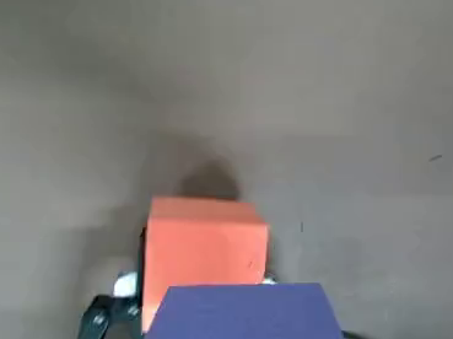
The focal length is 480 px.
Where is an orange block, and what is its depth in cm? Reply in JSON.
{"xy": [205, 241], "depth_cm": 20.7}
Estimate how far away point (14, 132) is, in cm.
27.9
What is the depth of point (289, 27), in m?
0.290
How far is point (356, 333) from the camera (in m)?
0.347
